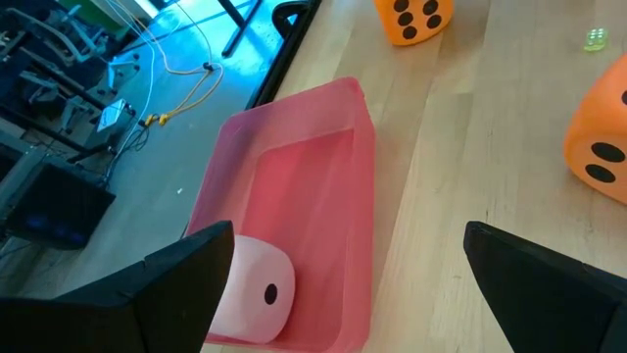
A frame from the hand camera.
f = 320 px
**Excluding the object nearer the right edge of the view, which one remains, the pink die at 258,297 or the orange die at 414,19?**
the pink die

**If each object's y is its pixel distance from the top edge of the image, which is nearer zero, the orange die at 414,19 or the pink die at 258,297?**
the orange die

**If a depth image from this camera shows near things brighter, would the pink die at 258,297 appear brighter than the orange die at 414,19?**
yes

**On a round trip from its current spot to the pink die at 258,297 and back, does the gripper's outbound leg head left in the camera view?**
yes

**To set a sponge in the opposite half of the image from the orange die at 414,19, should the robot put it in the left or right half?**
left

